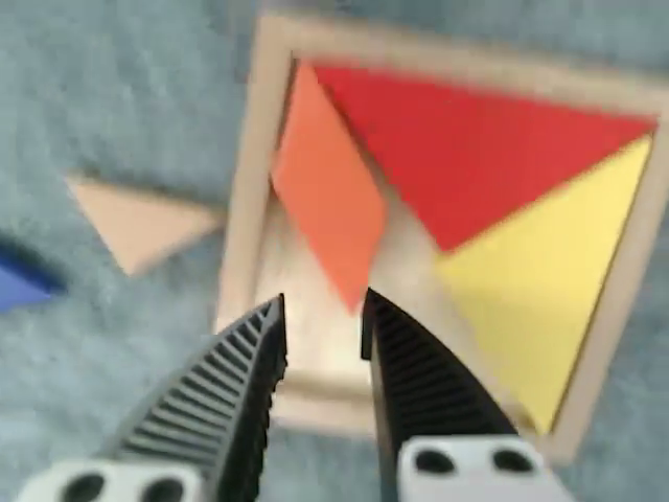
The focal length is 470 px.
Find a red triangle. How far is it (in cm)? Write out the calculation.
Location: (467, 154)
Edges: (461, 242), (486, 91)
Span in pixels = sqrt((486 - 461)^2 + (242 - 91)^2) = 153 px
Physical span: about 4.4 cm
Depth = focal length * physical span / span in pixels = 470 * 4.4 / 153 = 13.5 cm
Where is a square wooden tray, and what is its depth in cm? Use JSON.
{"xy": [324, 396], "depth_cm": 15.4}
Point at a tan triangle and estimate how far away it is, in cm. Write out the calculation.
Location: (142, 225)
Edges: (128, 273), (147, 192)
Span in pixels = sqrt((147 - 128)^2 + (273 - 192)^2) = 83 px
Physical span: about 2.5 cm
Depth = focal length * physical span / span in pixels = 470 * 2.5 / 83 = 14.2 cm
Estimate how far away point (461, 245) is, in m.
0.14
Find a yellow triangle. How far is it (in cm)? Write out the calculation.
Location: (526, 281)
Edges: (473, 240), (600, 286)
Span in pixels = sqrt((600 - 473)^2 + (286 - 240)^2) = 135 px
Physical span: about 4.3 cm
Depth = focal length * physical span / span in pixels = 470 * 4.3 / 135 = 15.0 cm
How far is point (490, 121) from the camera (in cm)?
13.7
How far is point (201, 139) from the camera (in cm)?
14.3
